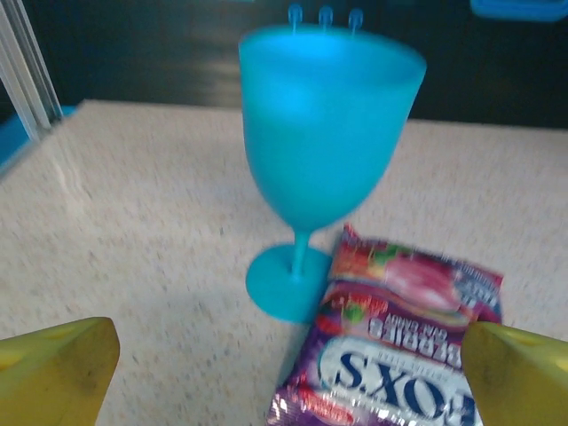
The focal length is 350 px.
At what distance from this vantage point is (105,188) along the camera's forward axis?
0.339 metres

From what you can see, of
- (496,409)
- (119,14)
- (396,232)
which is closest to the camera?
(496,409)

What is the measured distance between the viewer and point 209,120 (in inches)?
18.28

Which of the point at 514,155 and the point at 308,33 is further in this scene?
the point at 514,155

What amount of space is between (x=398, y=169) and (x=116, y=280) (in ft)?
1.015

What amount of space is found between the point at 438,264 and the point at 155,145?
0.328 m

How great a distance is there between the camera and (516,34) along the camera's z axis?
42.9cm

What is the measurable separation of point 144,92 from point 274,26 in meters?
0.201

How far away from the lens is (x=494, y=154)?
17.32 inches

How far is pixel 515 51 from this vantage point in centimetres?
44.1

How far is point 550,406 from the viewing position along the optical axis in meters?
0.064

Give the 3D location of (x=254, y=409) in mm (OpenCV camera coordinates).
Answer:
(-17, 113, 196)

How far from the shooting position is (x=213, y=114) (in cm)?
47.9

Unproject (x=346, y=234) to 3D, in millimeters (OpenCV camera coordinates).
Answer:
(50, 18, 278)

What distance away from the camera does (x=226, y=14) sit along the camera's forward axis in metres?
0.415

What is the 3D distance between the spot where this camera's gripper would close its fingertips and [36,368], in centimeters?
5.6

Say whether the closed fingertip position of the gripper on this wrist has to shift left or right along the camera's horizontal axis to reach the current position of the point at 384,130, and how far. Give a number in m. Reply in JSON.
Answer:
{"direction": "right", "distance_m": 0.040}

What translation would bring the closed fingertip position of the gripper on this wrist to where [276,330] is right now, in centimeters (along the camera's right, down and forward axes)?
(-0.6, 4.6, 14.1)

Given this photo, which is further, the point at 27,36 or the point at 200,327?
the point at 27,36

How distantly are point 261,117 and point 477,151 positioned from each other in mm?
396

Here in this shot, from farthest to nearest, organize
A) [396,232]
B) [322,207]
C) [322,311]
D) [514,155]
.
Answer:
[514,155], [396,232], [322,311], [322,207]

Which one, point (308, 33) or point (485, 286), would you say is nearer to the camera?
point (308, 33)

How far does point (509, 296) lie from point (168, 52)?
0.460 m

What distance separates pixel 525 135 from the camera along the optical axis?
491 millimetres

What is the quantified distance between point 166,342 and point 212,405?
0.169 feet

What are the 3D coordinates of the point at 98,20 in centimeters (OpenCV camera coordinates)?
(-22.8, -23.5, 41.9)

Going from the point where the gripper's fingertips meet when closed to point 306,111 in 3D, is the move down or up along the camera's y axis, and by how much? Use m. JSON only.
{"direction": "up", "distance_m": 0.073}
